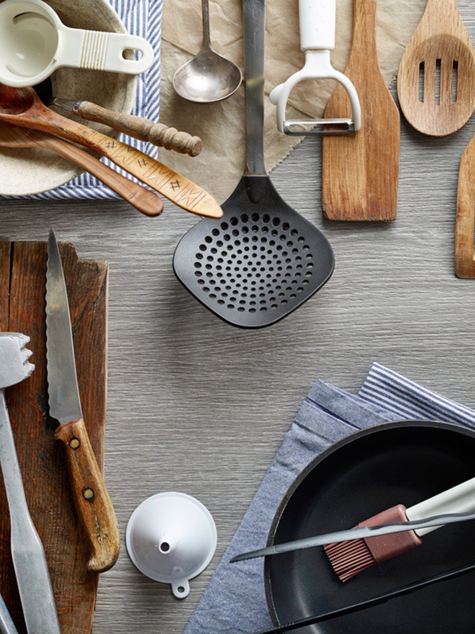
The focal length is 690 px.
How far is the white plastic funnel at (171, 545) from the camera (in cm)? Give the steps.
Edge pixels: (197, 500), (145, 576)
True size ~ 8.3 cm
Size in pixels = sqrt((197 - 145)**2 + (576 - 500)**2) = 92 px
Depth = focal length * true size / size in pixels = 690 * 8.3 / 92 = 62.3 cm
